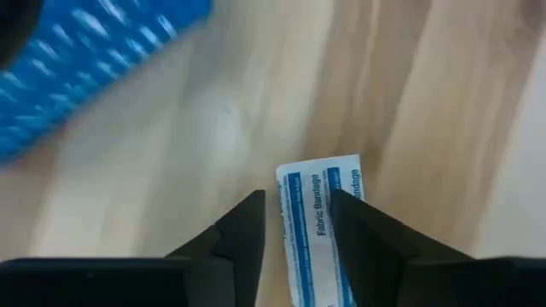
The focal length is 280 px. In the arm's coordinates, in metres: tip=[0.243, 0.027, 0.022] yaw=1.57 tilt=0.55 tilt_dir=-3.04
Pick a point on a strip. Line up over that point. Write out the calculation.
Strip: at (317, 223)
Going straight down, the gripper lands at: (300, 204)
Gap right in the picture ≈ 0.007 m
Gap up in the picture ≈ -0.008 m
Picture right, in the arm's axes = (cos(yaw), sin(yaw)) = (cos(1.57), sin(1.57)) = (0.001, 1.000)
Picture up, in the arm's axes = (-sin(yaw), cos(yaw)) = (-1.000, 0.001)
Move = gap right × picture right + gap up × picture up = 0.007 × (0.001, 1.000) + (-0.008) × (-1.000, 0.001) = (0.008, 0.007) m
New position = tip + move = (0.243, 0.027) + (0.008, 0.007) = (0.251, 0.034) m
Length of the move = √(0.008² + 0.007²) = 0.011 m
Lined up already (within 0.02 m)? 0.011 < 0.02, so yes
